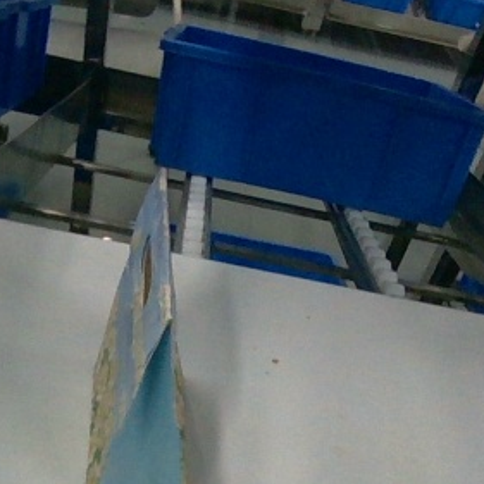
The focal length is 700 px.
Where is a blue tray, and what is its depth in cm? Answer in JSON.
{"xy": [362, 135], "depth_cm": 94.0}
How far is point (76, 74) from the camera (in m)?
1.19
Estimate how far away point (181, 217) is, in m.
0.85
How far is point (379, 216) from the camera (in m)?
1.10
